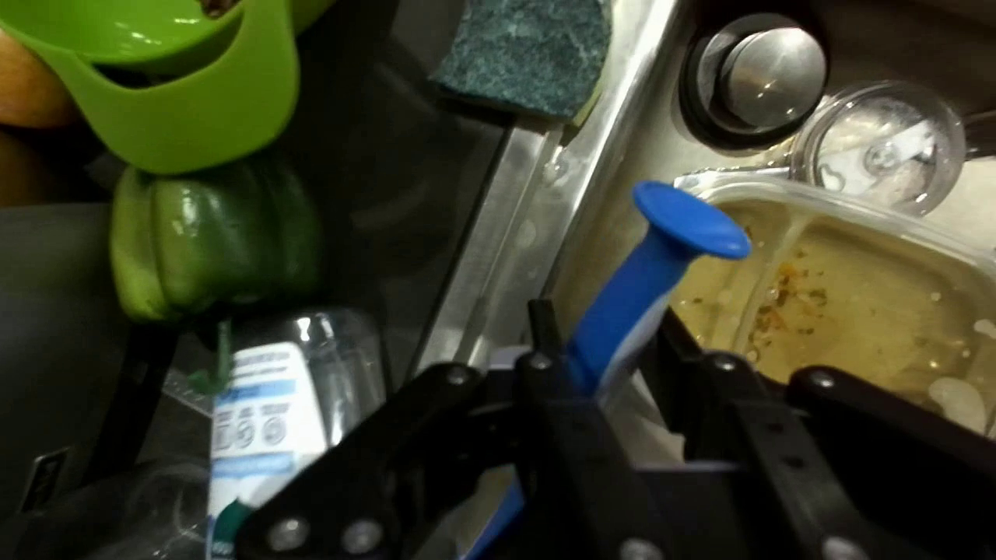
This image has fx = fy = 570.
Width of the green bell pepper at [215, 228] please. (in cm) around 6 cm
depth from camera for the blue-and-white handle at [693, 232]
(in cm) around 14 cm
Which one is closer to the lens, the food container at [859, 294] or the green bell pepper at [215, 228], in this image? the green bell pepper
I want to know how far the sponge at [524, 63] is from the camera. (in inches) around 9 in
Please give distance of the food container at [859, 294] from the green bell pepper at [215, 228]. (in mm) around 347 mm
